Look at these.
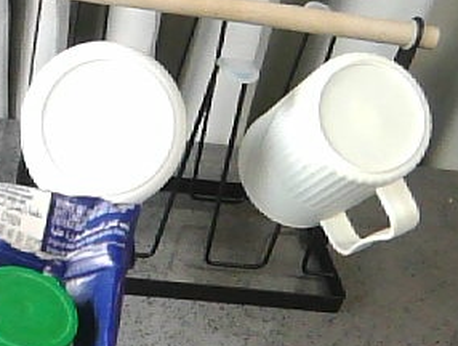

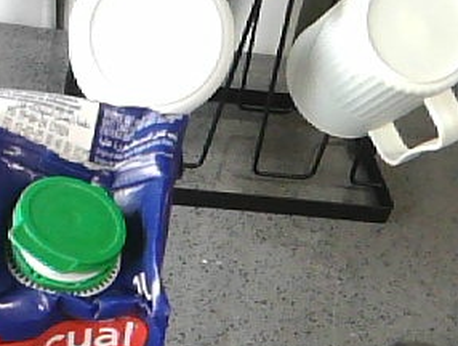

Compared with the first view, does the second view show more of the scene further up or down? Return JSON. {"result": "down"}
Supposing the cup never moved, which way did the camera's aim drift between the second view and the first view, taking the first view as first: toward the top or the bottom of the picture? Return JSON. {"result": "the bottom"}
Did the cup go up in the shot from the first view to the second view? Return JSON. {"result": "yes"}
